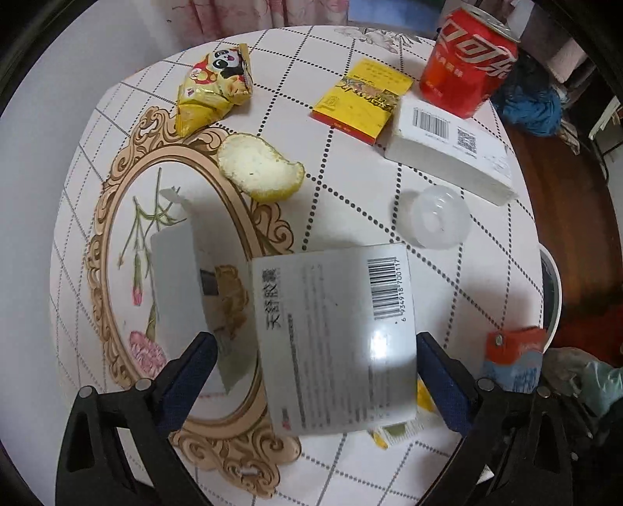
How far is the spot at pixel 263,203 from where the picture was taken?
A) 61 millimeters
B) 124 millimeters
B
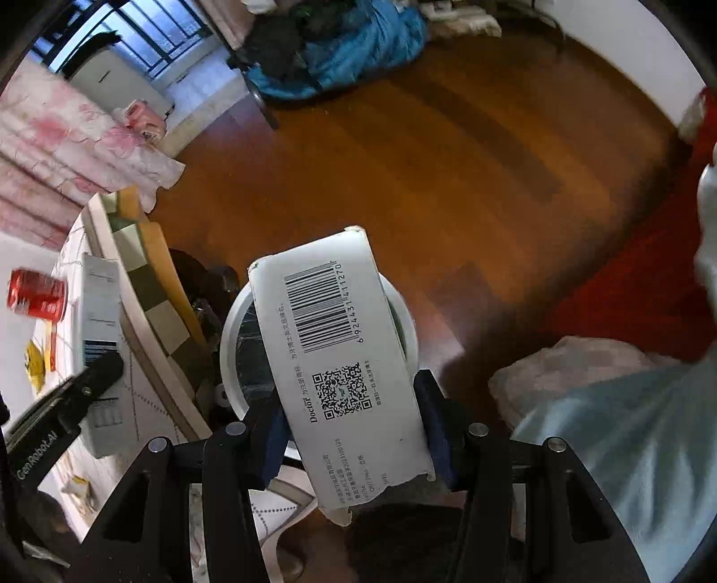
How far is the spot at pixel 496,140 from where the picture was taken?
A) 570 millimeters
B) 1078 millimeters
A
